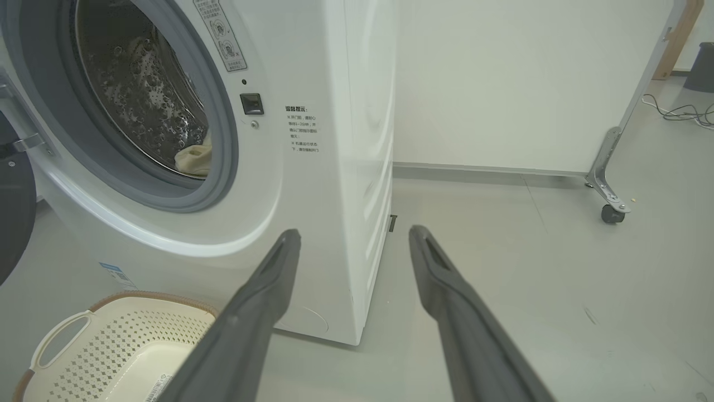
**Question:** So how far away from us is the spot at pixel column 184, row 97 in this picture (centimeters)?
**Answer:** 62.0 cm.

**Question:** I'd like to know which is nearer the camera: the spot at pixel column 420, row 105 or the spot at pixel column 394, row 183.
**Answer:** The spot at pixel column 420, row 105.

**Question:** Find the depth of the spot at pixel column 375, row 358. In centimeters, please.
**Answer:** 51.7 cm.

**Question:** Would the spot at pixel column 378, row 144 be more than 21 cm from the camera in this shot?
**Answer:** Yep.

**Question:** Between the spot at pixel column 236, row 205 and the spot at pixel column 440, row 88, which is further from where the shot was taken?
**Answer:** The spot at pixel column 440, row 88.

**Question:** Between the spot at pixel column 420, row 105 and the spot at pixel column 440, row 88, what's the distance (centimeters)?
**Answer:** 7.2 cm.

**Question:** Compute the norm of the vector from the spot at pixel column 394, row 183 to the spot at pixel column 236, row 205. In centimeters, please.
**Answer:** 69.1 cm.

